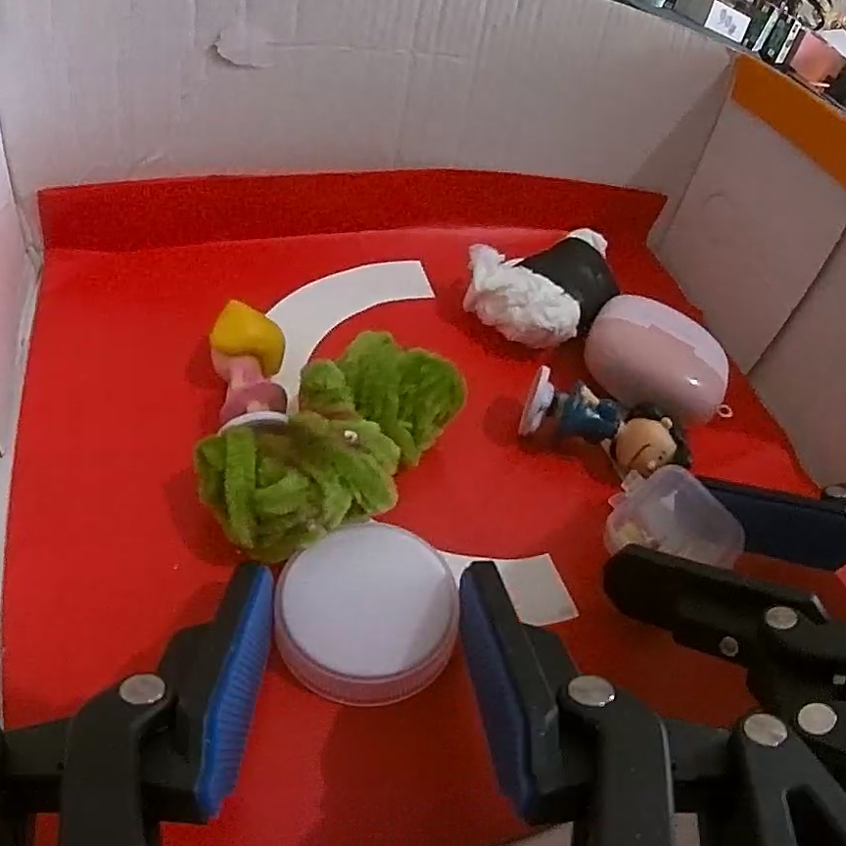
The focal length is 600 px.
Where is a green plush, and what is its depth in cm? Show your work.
Location: (372, 406)
Endpoints: (299, 393), (384, 510)
Size in the image = √((384 - 299)² + (510 - 393)²) = 145 px
Real size ≈ 3.4 cm
Distance = focal length × real size / size in the image = 600 × 3.4 / 145 = 14.1 cm
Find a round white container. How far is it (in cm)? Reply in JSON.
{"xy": [366, 605], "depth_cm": 11.7}
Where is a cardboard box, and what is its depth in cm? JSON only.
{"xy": [813, 252], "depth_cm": 17.1}
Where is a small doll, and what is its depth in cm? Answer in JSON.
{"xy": [638, 438], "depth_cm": 15.7}
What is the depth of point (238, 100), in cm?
16.8
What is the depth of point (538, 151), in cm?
20.8
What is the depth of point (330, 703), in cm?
11.6
